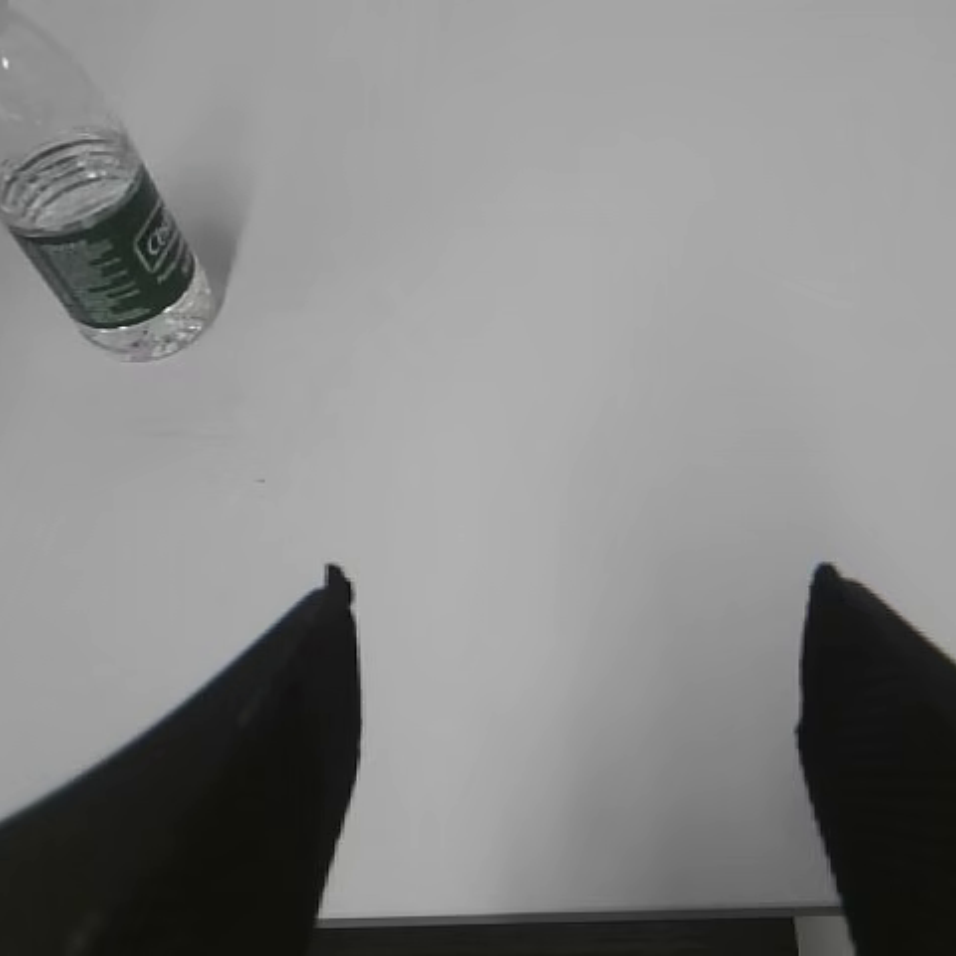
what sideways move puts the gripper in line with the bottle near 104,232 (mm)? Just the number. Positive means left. +185
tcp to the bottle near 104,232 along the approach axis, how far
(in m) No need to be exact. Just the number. 0.30
